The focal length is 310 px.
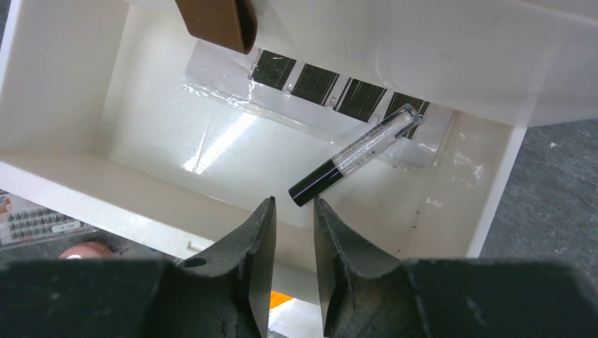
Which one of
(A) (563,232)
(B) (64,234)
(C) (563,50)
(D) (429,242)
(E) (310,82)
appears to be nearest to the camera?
(C) (563,50)

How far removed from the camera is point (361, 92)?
0.629ft

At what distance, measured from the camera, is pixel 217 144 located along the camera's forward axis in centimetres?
20.4

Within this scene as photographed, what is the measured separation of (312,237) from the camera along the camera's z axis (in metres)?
0.194

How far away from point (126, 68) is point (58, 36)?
45mm

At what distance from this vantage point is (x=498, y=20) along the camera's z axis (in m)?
0.061

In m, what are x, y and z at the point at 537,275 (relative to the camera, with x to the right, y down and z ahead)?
(0.026, 0.012, 0.033)

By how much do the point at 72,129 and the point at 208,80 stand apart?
3.54 inches

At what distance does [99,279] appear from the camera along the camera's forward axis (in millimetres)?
33

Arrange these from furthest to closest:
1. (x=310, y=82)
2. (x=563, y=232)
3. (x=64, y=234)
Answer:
1. (x=64, y=234)
2. (x=563, y=232)
3. (x=310, y=82)

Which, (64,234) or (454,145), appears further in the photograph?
(64,234)

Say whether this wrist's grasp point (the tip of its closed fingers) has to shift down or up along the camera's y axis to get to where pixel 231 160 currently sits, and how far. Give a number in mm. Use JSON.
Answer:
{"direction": "up", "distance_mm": 23}

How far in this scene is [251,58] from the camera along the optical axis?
196 millimetres

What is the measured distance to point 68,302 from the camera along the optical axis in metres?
0.031

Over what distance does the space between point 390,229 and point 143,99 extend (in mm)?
187

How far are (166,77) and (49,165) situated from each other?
3.35 inches

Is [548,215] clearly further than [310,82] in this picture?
Yes

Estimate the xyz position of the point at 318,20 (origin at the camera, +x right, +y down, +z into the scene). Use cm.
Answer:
(0.6, -4.3, 8.6)

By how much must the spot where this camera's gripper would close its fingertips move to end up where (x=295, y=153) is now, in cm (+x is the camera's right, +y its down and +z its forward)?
(0.0, -2.7, 5.2)

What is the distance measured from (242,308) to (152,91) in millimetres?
186

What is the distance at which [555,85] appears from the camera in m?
0.079

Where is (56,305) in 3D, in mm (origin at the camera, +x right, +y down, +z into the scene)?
(-25, 14, 31)

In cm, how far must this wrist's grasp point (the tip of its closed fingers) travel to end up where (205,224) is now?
5.1

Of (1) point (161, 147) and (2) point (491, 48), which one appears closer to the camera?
(2) point (491, 48)

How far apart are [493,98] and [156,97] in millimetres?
193

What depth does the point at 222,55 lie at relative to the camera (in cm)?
19.7

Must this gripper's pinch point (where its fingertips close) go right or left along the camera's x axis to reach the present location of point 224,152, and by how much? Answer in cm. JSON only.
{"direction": "left", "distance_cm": 4.7}
